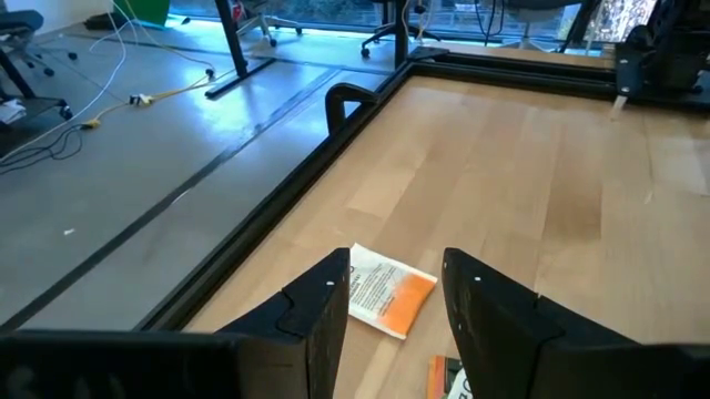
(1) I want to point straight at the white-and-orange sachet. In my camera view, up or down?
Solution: down
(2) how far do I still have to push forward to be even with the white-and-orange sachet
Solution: 15.7 cm
